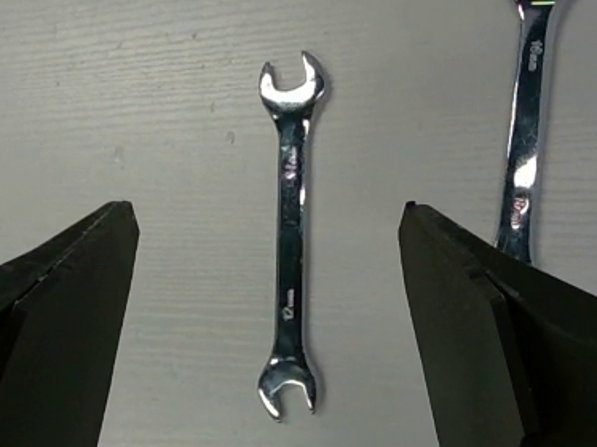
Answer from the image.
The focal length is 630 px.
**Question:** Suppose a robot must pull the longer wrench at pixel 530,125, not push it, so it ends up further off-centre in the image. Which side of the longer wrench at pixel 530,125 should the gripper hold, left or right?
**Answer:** Right

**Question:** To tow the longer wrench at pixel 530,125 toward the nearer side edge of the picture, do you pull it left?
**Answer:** No

